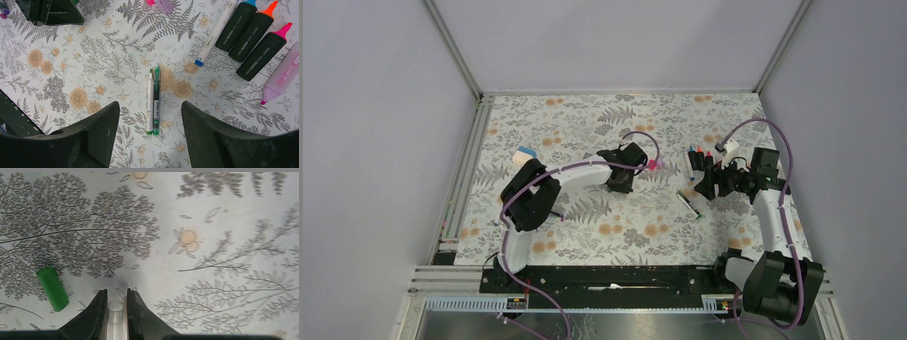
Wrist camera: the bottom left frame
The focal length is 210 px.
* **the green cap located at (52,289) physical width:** 13 mm
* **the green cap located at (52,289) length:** 33 mm
